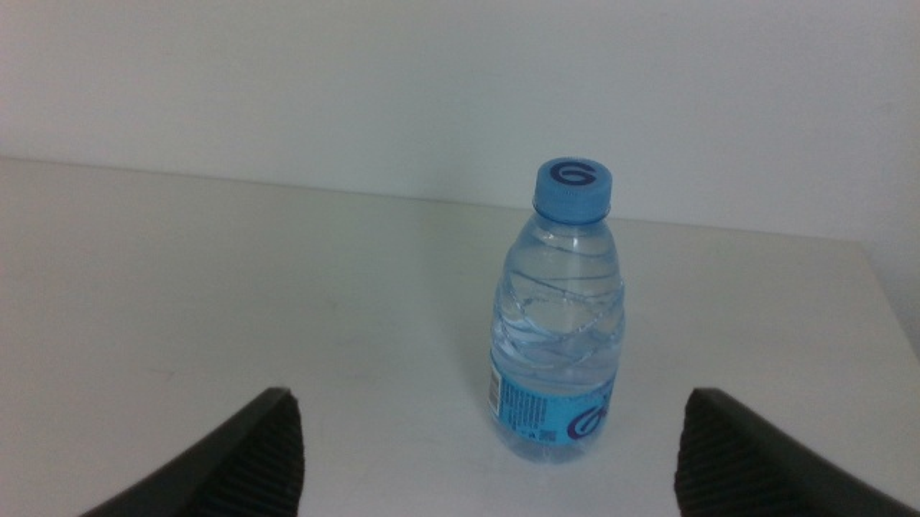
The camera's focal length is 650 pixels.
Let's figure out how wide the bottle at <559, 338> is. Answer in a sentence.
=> The real-world width of the bottle at <559, 338> is close to 0.059 m.
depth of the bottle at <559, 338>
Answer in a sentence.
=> From where the picture was taken, the bottle at <559, 338> is about 0.287 m away.
